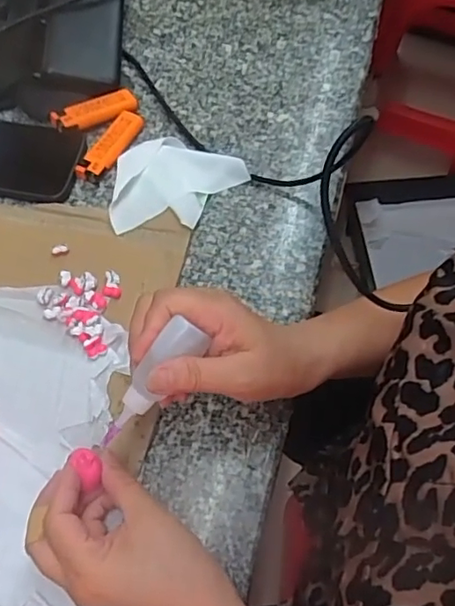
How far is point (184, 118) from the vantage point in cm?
54.2

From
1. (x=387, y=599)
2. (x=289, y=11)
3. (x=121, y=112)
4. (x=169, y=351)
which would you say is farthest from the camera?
(x=289, y=11)

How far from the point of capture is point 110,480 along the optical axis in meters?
0.337

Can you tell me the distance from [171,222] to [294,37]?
0.266m

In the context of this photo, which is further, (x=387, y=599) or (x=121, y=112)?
(x=121, y=112)

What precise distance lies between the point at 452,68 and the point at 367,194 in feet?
1.992

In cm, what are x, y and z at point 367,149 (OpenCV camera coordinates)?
(33.1, -36.8, 138.2)

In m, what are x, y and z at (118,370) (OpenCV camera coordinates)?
(-0.080, 0.049, 0.403)

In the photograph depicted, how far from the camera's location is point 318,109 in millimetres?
549

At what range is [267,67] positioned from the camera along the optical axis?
22.60 inches

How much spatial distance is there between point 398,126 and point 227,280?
105.8 centimetres

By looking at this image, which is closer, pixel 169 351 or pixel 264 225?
pixel 169 351

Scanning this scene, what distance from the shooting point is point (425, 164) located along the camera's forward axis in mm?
1425

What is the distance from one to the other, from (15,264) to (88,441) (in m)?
0.161

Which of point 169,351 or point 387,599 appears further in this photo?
point 169,351

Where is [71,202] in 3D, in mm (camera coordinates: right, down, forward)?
(-138, -88, 490)

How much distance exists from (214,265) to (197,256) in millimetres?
16

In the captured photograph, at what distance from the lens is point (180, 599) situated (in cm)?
29.4

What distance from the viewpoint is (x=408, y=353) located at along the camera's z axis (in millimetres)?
303

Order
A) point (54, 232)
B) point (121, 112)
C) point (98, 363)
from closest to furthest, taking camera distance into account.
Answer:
1. point (98, 363)
2. point (54, 232)
3. point (121, 112)

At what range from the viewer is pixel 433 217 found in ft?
4.599

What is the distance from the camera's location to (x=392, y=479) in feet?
0.889

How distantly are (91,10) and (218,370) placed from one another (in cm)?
42.6
